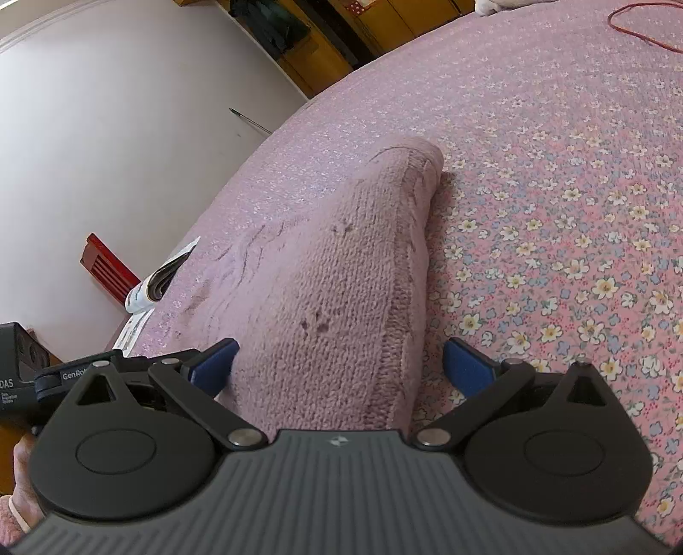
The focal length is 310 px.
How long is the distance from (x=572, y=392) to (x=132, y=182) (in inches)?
88.66

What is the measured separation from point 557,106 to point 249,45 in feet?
11.643

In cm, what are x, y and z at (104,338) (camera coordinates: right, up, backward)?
(-136.1, -38.6, -144.0)

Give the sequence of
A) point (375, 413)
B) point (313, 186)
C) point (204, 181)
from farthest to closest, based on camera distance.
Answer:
point (204, 181)
point (313, 186)
point (375, 413)

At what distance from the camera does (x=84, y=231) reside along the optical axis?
1.429 m

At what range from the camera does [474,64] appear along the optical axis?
1.265 feet

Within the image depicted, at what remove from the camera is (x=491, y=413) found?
63mm

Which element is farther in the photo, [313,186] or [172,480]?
[313,186]

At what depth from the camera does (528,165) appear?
0.185m

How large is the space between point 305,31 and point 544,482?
10.325 feet

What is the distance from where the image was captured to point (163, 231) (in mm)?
1831

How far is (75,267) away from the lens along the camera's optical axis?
1363mm

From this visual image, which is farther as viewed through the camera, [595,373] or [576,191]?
[576,191]

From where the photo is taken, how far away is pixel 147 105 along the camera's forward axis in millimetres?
1811

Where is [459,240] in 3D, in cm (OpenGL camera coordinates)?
(7.2, 1.9, -18.7)

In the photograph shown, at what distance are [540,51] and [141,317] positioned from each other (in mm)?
900

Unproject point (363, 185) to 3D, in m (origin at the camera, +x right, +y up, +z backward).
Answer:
(0.013, 0.048, -0.175)

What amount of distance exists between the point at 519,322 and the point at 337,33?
323.1 centimetres

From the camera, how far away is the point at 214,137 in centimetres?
222.3

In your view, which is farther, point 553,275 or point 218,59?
point 218,59

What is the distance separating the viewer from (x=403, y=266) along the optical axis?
13.7cm

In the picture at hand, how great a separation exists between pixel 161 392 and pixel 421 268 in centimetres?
12.0

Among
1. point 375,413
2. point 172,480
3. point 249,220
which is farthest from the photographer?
point 249,220
